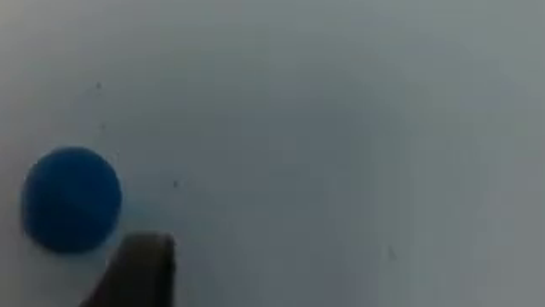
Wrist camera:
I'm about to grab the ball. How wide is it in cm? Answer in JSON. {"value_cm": 4.1}
